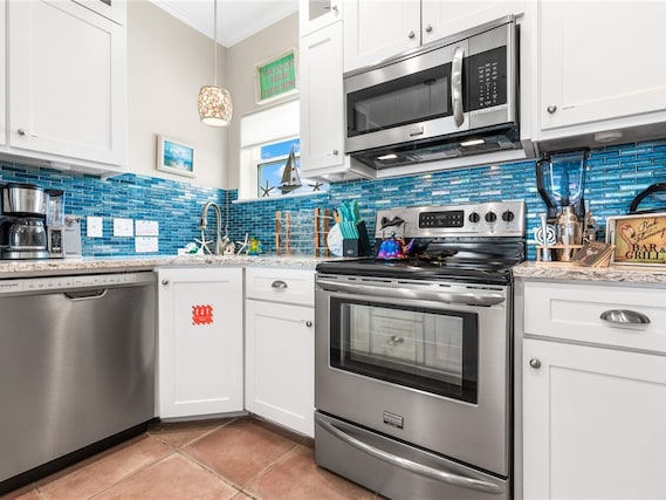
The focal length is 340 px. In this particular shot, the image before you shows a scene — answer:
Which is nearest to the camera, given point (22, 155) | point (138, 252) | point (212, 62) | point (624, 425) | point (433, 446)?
point (624, 425)

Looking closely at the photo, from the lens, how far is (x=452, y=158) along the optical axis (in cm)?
185

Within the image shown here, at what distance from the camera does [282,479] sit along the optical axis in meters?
1.50

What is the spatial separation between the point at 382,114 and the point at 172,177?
1.78 metres

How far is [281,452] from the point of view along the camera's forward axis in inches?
67.2

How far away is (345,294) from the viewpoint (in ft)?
4.90

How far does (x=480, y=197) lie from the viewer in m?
1.78

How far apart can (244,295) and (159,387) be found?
2.19ft

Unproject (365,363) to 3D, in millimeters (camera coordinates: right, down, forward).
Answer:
(139, 485, 1458)

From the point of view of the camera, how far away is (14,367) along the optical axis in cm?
136

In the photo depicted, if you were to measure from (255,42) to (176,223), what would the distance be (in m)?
1.65

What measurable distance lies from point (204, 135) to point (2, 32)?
1.40 m

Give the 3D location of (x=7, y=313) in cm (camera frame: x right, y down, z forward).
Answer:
(-130, 25, 134)

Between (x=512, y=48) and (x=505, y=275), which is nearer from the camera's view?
(x=505, y=275)

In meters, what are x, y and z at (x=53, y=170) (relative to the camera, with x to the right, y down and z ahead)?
(-1.67, -0.48, 2.01)

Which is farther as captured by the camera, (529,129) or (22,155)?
(22,155)

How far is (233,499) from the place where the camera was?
137 cm

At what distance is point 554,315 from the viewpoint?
1.11 metres

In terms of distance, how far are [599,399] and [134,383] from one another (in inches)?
78.5

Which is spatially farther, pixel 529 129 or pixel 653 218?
pixel 529 129

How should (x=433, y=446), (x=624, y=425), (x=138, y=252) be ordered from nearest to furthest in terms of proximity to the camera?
(x=624, y=425) → (x=433, y=446) → (x=138, y=252)

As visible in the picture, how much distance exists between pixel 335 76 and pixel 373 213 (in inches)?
32.0

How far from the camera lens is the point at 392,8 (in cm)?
167
